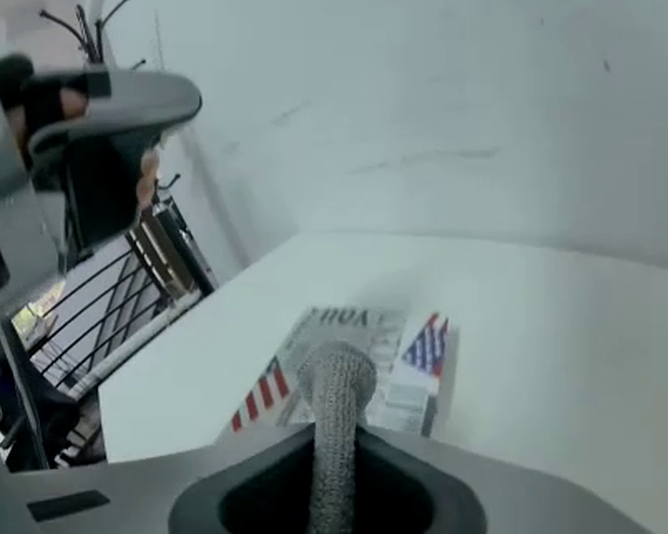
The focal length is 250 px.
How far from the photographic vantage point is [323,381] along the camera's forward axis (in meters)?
0.10

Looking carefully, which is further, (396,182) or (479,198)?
(396,182)

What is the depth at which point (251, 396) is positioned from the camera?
0.21m

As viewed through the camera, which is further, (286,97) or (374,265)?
(286,97)

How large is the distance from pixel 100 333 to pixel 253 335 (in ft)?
11.12

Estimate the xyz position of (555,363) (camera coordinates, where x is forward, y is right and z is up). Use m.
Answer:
(0.174, 0.203, -0.080)

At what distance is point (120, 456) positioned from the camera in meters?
0.20

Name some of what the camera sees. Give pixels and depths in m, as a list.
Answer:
- rolled grey cloth (331, 468): 0.073 m
- book (404, 391): 0.175 m

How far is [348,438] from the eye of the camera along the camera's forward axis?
3.19 inches

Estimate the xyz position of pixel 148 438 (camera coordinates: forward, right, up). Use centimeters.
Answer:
(22.5, -23.2, -20.3)

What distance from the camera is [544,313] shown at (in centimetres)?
22.6

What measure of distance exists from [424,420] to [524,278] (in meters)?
0.24

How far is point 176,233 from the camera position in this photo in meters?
0.79

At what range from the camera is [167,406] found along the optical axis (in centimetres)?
26.7

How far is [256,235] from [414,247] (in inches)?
23.49

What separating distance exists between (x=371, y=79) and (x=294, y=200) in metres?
0.35

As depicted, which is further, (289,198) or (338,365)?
(289,198)

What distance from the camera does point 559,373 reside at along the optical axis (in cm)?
16.5
